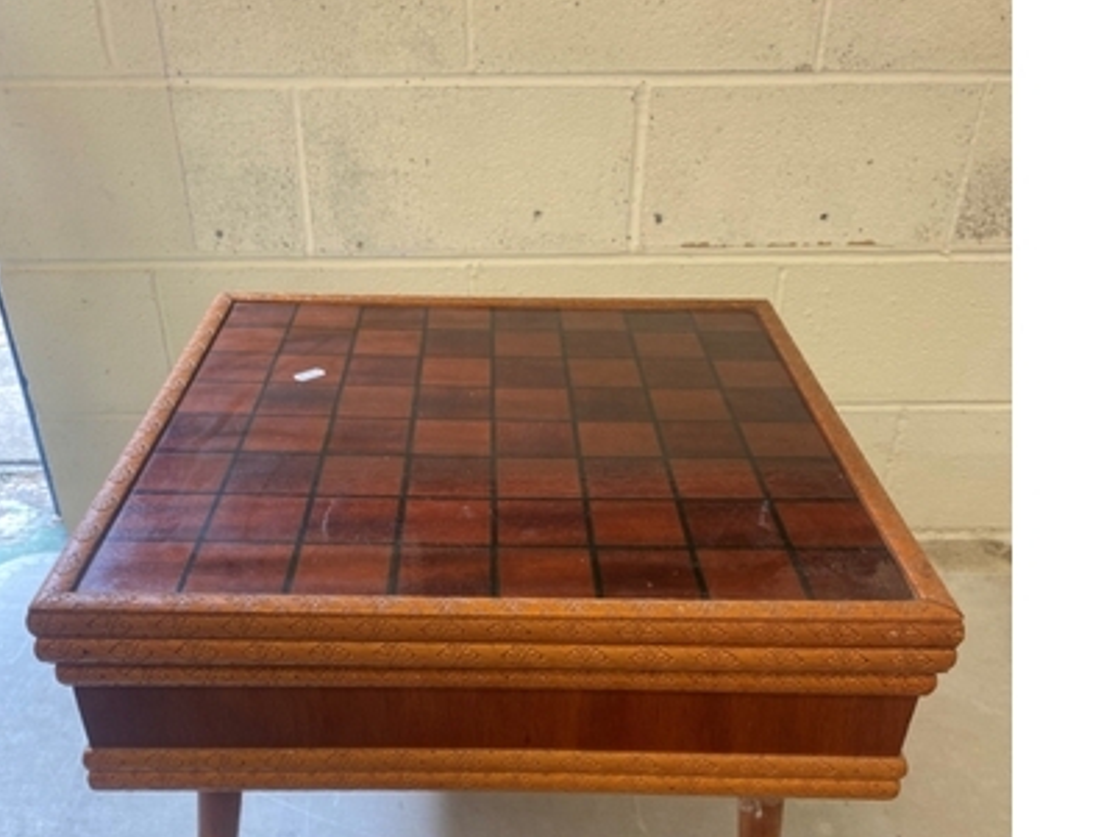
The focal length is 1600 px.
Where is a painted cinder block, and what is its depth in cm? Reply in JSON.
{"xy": [804, 165], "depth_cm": 175.5}
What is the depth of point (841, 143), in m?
1.743
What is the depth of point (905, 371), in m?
1.910
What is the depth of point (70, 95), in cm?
171.1
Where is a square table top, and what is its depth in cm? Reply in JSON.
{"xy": [493, 462], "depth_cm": 124.5}
